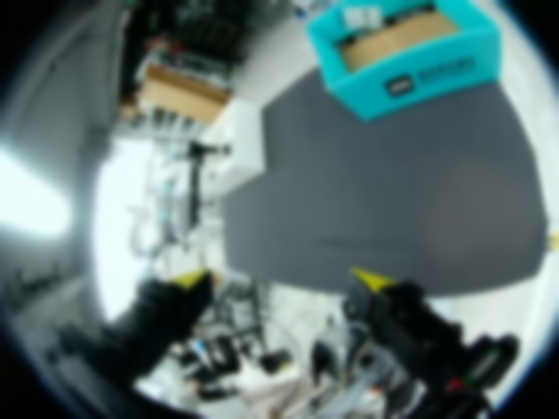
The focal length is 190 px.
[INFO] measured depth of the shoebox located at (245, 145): 0.655 metres
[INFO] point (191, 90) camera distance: 2.699 metres
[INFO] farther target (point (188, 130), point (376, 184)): Point (188, 130)
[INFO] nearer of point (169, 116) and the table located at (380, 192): The table located at (380, 192)
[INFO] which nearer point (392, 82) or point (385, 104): Point (392, 82)
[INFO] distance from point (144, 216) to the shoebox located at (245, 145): 1.415 metres
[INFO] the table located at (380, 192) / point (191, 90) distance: 3.643 metres
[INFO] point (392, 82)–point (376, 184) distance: 0.222 metres
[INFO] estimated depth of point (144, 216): 1.450 metres
